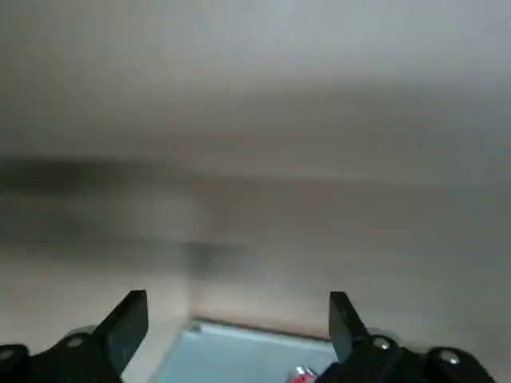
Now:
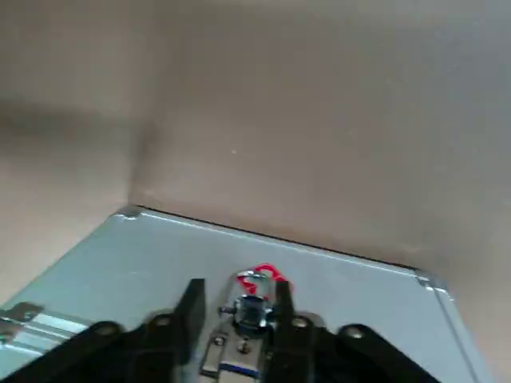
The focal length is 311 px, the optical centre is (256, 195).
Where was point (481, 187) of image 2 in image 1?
[482, 290]
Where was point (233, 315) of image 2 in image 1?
out of view
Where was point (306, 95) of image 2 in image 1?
[321, 233]
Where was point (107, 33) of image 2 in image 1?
[163, 202]
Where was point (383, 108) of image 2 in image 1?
[384, 238]
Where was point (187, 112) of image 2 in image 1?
[228, 250]
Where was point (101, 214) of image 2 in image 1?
[167, 324]
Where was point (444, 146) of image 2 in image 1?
[441, 261]
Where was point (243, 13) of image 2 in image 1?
[262, 183]
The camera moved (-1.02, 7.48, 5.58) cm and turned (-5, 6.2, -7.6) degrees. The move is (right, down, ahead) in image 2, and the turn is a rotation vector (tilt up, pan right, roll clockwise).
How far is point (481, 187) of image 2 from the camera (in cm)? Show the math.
In image 1: (482, 290)
Lens distortion: small
Without the rotation = (482, 290) rotated by (5, -6.2, 7.6) degrees = (418, 280)
Parallax in y = 280 - 187 = 93 px
Pixels from centre = 280 - 195 = 85 px
Depth = (focal length * move down - pixels from centre * move ahead) / parallax = (311 * 7.48 - 85 * 5.58) / 93 = (2326.28 - 474.3) / 93 = 1851.98 / 93 = 19.9 cm
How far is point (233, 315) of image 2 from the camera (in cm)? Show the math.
In image 1: out of view, so can't triangulate
Depth by eye: about 15.1 cm
